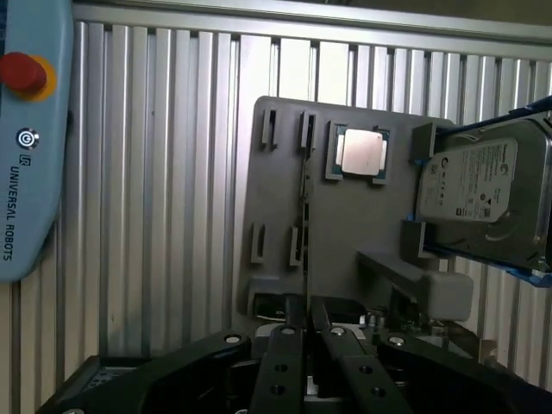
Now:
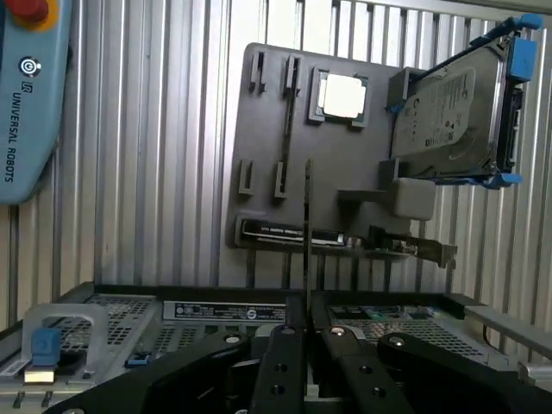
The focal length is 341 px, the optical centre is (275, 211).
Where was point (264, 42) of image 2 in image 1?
[276, 94]
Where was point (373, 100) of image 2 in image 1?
[395, 153]
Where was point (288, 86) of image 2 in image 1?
[303, 145]
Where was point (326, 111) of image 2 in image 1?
[344, 169]
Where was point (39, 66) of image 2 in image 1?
[37, 137]
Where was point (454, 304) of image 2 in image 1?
hidden
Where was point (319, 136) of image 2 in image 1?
[337, 195]
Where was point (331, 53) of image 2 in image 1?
[349, 101]
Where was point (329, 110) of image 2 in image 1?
[347, 168]
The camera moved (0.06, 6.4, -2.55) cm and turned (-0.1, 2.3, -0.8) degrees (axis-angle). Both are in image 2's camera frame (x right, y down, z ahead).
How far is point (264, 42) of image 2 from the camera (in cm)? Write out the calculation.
Match in image 1: (276, 94)
Lens distortion: small
Corrected for the turn = (276, 94) rotated by (0.1, -2.3, 0.8) degrees = (264, 93)
Parallax in y = 93 − 42 = 51 px
Pixels from centre = 93 − 211 = -118 px
Depth = (focal length × move down − pixels from centre × move ahead) ÷ parallax = (341 × 6.4 − (-118) × (-2.55)) ÷ 51 = (2182.4 − 300.9) ÷ 51 = 1881.5 ÷ 51 = 36.9 cm
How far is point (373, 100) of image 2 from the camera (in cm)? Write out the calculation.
Match in image 1: (395, 153)
Lens distortion: small
Corrected for the turn = (395, 153) rotated by (0.1, -2.3, 0.8) degrees = (381, 155)
Parallax in y = 155 − 100 = 55 px
Pixels from centre = 155 − 211 = -56 px
Depth = (focal length × move down − pixels from centre × move ahead) ÷ parallax = (341 × 6.4 − (-56) × (-2.55)) ÷ 55 = (2182.4 − 142.8) ÷ 55 = 2039.6 ÷ 55 = 37.1 cm
